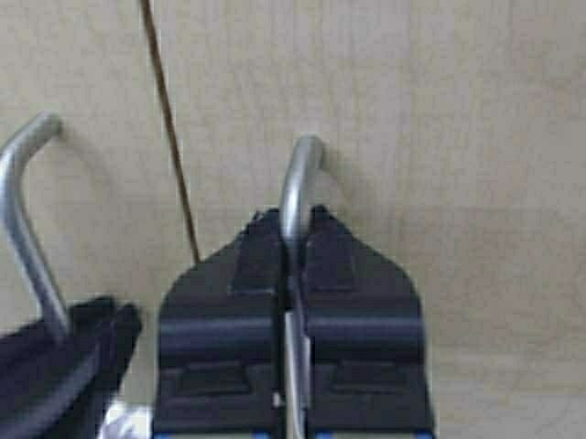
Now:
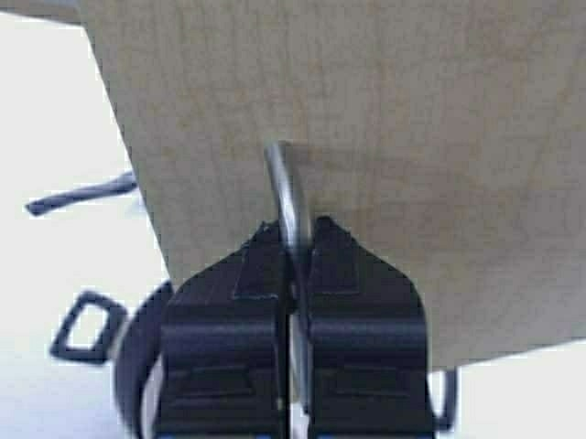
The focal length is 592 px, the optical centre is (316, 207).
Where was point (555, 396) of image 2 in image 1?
out of view
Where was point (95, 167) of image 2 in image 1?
out of view
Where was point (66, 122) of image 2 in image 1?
out of view
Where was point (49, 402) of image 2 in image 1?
out of view
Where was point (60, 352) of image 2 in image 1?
out of view
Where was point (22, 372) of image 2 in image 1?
out of view
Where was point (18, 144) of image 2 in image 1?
out of view
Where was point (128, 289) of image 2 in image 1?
out of view
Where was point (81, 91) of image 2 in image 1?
out of view
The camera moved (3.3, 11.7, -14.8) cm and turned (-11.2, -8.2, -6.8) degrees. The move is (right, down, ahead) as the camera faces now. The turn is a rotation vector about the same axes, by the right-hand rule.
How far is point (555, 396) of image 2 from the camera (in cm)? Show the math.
In image 1: out of view, so can't triangulate
Depth ≈ 59.4 cm
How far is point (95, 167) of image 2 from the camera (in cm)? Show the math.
In image 1: out of view, so can't triangulate
Depth ≈ 85.1 cm
